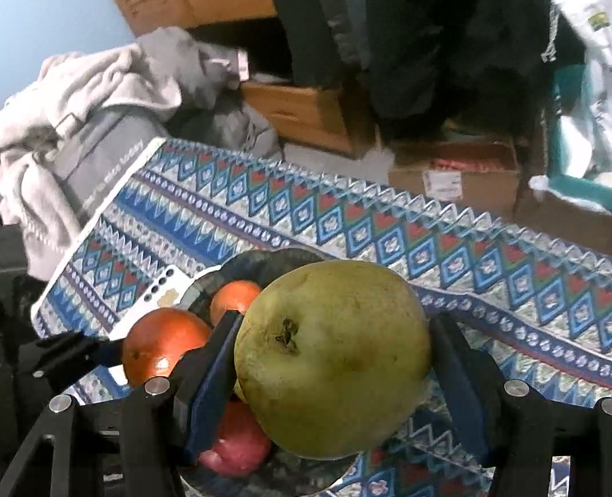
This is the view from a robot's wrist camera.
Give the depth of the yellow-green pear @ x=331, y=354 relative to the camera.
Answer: 4 in
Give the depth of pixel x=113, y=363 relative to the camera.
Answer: 8 in
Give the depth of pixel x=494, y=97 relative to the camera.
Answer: 19 in
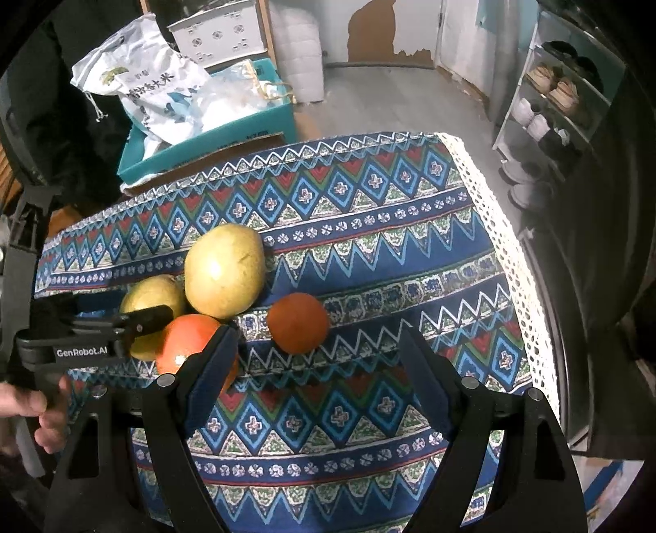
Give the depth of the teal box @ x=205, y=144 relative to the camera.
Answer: 14 in
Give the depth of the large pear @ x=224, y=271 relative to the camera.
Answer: 7 in
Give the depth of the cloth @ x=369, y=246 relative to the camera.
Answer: 9 in
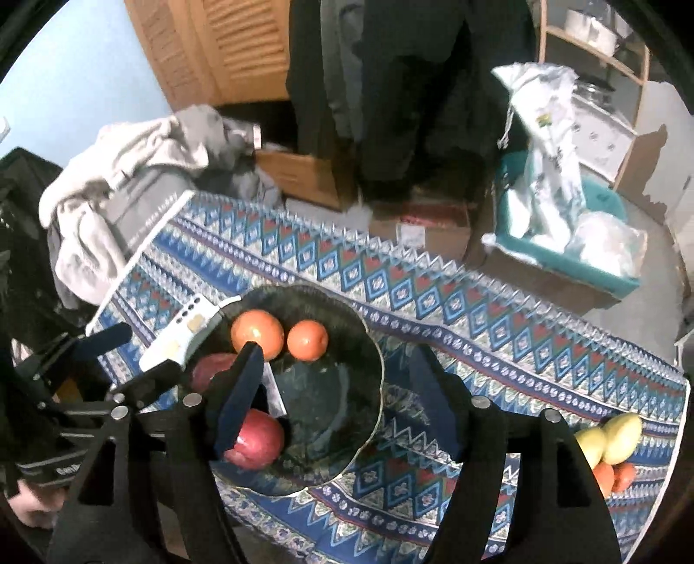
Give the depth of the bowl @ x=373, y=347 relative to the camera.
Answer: 10 in
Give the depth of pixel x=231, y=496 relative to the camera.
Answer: 8 in
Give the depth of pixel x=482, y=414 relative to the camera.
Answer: 3 in
